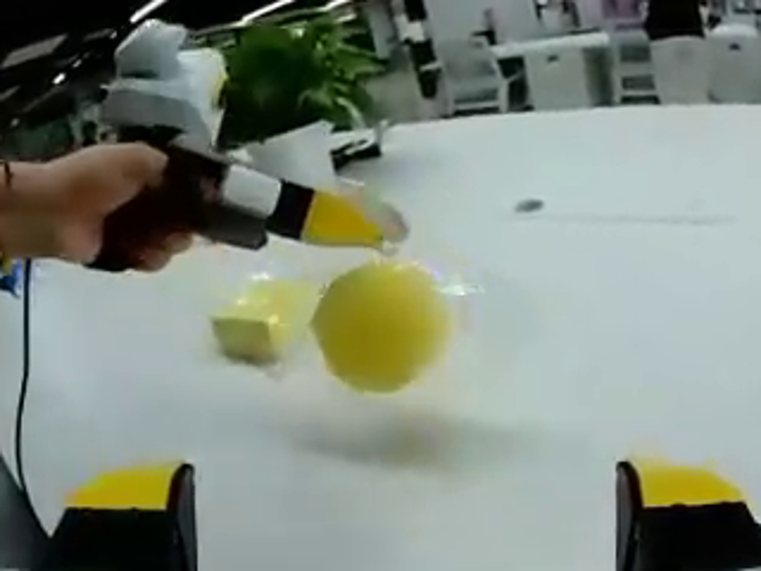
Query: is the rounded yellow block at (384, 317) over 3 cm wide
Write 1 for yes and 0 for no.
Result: 1
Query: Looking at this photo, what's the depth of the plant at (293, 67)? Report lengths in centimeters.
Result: 78.6
